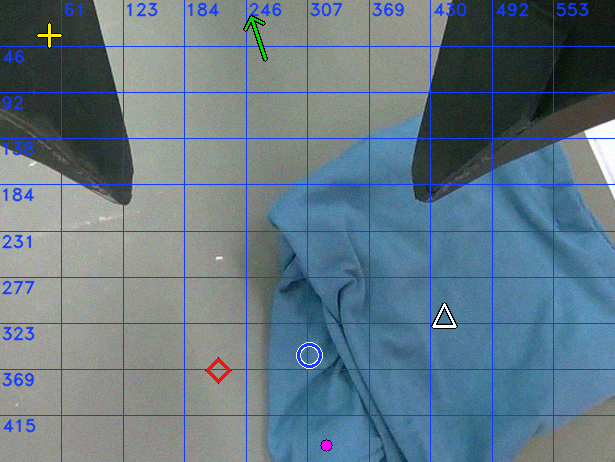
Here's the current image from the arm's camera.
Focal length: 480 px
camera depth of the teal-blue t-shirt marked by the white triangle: 0.294 m
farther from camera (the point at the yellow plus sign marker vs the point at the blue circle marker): the point at the blue circle marker
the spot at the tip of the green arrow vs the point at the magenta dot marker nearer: the point at the magenta dot marker
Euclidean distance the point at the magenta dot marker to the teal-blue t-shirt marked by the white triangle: 0.106 m
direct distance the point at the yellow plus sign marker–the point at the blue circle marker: 0.217 m
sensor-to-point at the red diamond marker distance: 0.271 m
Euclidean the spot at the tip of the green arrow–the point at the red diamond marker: 0.240 m
